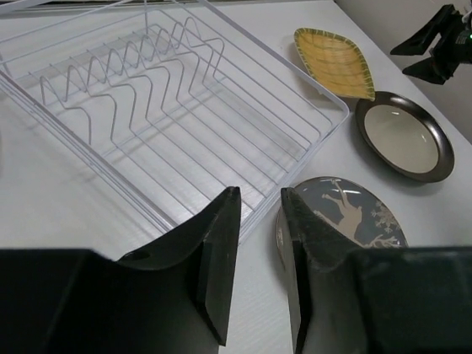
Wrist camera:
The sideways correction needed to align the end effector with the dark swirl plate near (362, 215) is 15 centimeters right.
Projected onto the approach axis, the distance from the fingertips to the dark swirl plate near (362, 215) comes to 17 centimeters.
